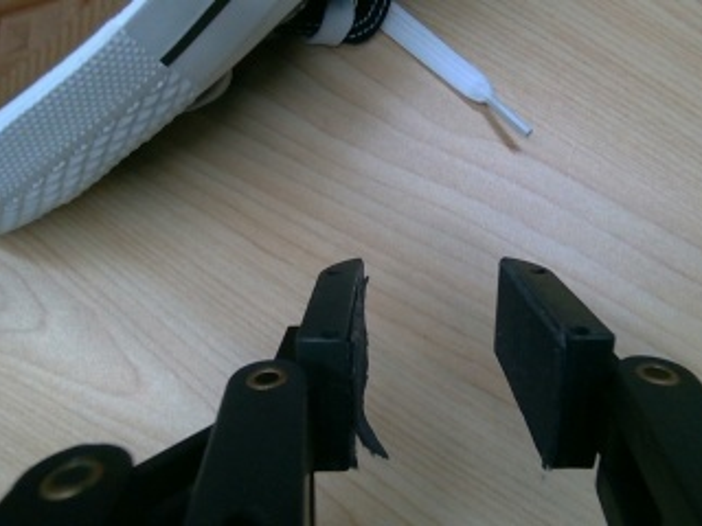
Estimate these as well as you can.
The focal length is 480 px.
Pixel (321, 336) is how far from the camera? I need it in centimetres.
About 7.4 cm.
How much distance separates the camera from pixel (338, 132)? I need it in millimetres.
163 mm or so.
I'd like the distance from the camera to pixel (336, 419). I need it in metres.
I'd estimate 0.075 m.
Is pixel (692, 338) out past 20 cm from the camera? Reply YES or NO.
NO
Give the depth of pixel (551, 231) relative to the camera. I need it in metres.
Its depth is about 0.152 m.
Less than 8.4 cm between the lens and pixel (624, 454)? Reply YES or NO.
YES
